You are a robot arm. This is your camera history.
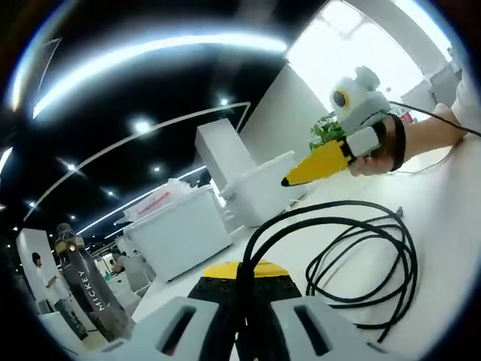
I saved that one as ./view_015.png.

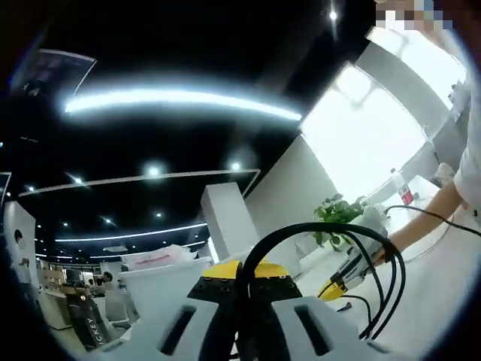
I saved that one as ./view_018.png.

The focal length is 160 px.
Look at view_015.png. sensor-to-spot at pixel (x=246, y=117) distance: 4.05 metres
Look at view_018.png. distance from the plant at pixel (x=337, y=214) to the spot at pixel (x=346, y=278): 0.70 metres
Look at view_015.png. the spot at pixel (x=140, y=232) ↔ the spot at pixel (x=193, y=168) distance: 4.83 metres
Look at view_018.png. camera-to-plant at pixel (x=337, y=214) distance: 0.81 metres
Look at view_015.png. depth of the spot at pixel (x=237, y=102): 3.24 metres
